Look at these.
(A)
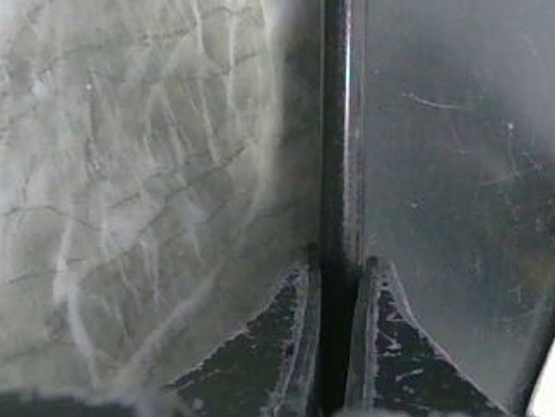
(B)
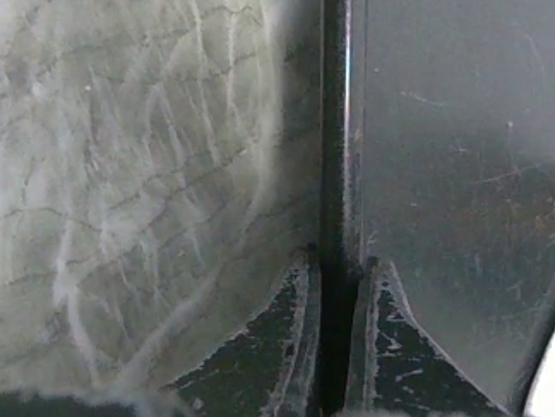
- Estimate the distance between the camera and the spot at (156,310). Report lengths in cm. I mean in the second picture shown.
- The depth is 14.3 centimetres.
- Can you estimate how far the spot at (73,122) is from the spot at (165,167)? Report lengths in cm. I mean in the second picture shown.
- Best guess: 1.8 centimetres.
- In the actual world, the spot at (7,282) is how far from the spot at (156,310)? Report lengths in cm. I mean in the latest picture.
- 2.7 centimetres
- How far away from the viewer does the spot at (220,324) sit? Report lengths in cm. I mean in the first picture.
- 15.1 centimetres or so.
